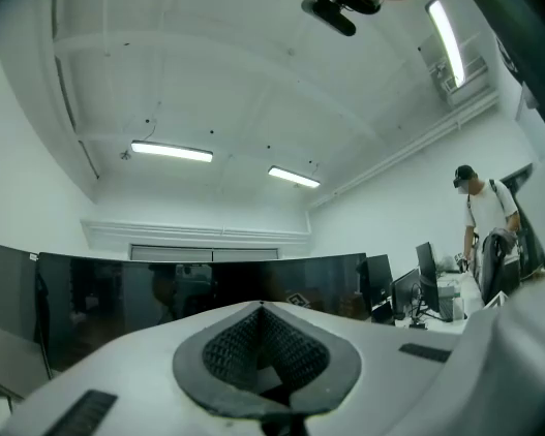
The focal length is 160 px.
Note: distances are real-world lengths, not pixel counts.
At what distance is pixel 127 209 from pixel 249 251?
3088mm

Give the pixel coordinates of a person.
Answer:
(487, 209)

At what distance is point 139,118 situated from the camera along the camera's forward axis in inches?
69.27

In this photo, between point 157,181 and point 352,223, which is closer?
point 157,181

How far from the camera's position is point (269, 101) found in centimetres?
211.1

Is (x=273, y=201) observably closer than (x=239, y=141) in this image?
No

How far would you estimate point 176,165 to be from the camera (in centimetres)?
288.0

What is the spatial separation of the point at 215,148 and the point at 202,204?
135.5cm

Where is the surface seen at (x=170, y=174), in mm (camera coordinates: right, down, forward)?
(-2271, -1013, 3029)

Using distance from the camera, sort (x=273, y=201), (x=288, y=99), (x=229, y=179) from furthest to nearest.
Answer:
(x=273, y=201) → (x=229, y=179) → (x=288, y=99)

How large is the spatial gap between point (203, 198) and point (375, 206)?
12.848ft

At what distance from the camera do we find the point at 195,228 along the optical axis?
110.77 inches

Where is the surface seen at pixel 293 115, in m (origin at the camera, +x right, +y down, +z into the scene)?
(0.365, -1.742, 2.386)

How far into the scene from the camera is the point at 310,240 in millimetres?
4666

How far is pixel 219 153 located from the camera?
8.853 ft

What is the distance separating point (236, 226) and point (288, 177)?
1660 mm

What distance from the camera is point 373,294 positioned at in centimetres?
101.9

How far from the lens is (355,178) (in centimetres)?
327.8
